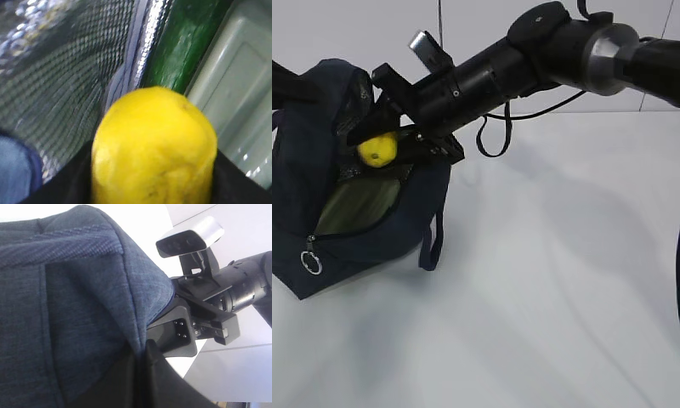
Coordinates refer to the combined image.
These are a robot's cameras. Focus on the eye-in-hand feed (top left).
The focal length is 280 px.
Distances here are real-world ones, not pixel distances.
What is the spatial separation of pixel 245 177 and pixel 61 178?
57 millimetres

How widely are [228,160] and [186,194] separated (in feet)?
0.066

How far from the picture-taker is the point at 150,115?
0.290 feet

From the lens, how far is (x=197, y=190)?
90mm

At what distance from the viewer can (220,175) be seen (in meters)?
0.087

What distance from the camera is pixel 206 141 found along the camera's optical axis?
9.1cm

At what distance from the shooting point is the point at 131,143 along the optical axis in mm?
86

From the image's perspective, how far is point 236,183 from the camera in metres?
0.082

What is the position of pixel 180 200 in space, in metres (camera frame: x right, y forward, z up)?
(0.014, 0.087, -0.031)

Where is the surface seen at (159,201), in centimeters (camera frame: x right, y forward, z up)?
(0.7, 8.7, -3.1)

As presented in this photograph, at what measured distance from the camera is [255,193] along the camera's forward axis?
0.250 ft

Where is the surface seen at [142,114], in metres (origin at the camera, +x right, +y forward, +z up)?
(0.002, 0.090, -0.004)

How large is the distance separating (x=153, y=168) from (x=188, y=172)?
0.038ft

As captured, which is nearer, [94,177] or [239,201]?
[239,201]

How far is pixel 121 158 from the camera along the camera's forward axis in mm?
86

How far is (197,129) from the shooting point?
0.089 metres

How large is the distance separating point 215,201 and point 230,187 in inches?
0.44
